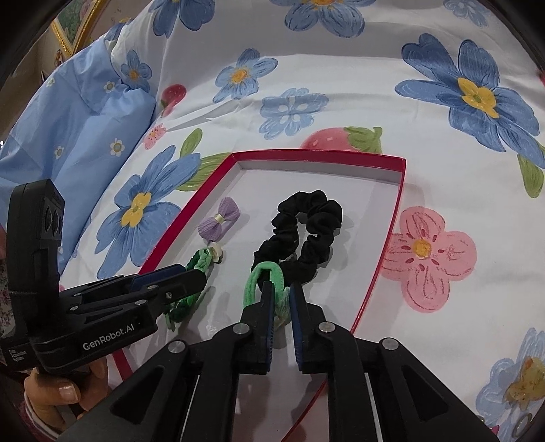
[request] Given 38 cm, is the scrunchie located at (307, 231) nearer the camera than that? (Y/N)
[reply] Y.
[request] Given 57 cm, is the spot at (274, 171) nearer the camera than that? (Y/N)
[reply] Y.
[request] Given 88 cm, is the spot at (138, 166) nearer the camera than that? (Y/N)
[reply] Y.
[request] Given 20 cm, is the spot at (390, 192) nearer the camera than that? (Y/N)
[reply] Y.
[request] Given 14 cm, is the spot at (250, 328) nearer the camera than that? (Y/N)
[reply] Y.
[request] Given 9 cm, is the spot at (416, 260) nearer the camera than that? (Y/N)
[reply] N.
